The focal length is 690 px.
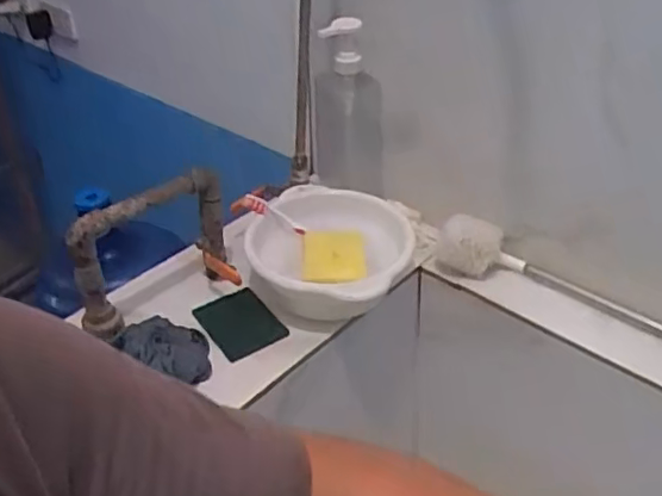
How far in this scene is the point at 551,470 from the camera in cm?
77.3

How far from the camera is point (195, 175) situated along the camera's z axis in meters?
0.787

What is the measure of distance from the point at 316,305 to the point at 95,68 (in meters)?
0.810

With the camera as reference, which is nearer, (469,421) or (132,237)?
(469,421)

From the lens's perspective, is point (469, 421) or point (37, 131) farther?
point (37, 131)

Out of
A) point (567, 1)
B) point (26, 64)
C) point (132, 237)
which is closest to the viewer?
point (567, 1)

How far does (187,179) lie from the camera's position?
763 mm

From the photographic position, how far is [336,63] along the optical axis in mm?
859

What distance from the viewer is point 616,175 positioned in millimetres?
759

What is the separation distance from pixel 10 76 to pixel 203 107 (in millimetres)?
693

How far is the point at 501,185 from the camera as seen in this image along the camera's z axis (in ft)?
2.746

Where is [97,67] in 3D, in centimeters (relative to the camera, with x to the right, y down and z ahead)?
(-45.6, -35.1, 133.7)

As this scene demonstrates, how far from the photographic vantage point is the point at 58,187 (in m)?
1.662

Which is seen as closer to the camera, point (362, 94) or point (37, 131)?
point (362, 94)

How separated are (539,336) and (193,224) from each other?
0.579 meters

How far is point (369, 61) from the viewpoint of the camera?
2.848ft

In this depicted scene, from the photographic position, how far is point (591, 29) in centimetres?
56.7

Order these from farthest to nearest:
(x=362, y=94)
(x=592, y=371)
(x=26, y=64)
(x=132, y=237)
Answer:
(x=26, y=64), (x=132, y=237), (x=362, y=94), (x=592, y=371)

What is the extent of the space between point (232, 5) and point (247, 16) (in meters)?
0.047

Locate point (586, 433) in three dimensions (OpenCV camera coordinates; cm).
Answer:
(28.4, 20.6, 76.3)

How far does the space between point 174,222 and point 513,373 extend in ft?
1.974

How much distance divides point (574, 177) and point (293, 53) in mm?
387

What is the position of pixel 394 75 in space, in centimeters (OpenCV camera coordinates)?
(7.7, -20.9, 83.4)
